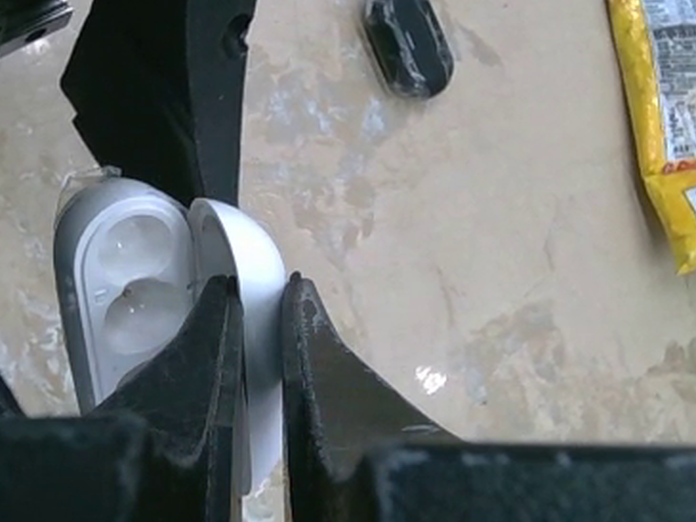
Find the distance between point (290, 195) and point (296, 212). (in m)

About 0.010 m, straight-line.

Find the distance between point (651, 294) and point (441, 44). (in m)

About 0.226 m, straight-line.

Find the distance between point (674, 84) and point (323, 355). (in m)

About 0.467 m, straight-line.

